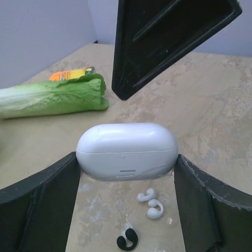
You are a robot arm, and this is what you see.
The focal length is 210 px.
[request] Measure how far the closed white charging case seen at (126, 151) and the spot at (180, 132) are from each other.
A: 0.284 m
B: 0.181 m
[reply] A
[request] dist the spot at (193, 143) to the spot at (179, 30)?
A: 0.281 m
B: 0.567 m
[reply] A
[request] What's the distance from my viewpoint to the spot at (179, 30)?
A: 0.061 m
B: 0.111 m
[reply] B
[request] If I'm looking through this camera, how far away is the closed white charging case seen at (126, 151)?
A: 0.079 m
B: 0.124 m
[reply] B
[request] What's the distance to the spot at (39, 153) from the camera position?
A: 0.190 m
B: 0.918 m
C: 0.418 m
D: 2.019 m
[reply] C
